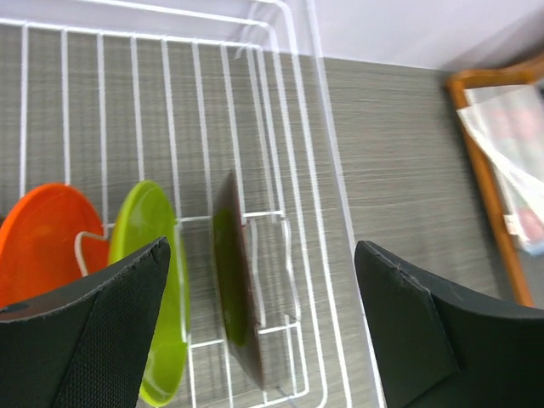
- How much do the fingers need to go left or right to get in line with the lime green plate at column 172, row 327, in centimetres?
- 7.0 cm to the left
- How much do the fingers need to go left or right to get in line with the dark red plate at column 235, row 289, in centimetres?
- 1.9 cm to the left
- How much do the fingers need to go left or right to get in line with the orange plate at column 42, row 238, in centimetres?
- 13.8 cm to the left
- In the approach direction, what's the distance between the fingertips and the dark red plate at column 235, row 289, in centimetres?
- 0.6 cm
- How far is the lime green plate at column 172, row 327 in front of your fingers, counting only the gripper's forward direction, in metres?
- 0.006 m
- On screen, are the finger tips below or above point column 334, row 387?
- above
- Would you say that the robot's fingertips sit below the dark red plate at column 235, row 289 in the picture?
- no
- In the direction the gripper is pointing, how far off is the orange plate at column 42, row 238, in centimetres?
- 3.5 cm
